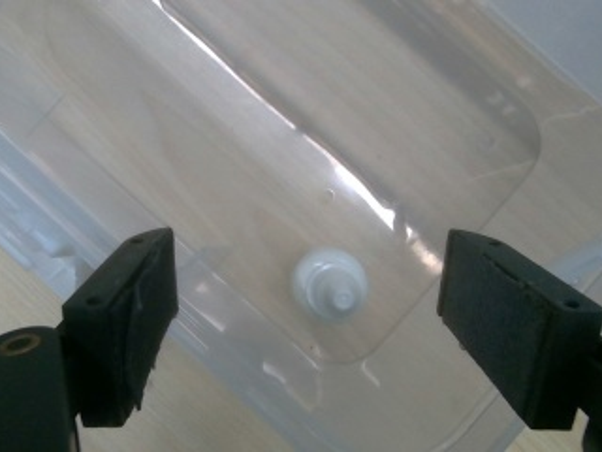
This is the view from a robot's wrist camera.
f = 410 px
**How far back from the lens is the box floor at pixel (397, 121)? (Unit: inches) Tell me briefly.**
Estimated at 8.8in.

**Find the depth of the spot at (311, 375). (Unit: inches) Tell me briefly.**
Somewhere near 8.5in.

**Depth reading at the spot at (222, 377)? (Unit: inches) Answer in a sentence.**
The spot at (222, 377) sits about 8.4in away.

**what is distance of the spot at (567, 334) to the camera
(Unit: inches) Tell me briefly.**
Close to 2.7in.

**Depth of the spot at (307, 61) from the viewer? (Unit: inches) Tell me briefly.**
About 8.7in from the camera.

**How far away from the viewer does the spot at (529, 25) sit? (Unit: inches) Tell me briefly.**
About 9.1in.

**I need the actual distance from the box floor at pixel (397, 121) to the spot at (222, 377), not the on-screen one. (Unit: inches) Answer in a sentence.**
It comes to 6.5in.

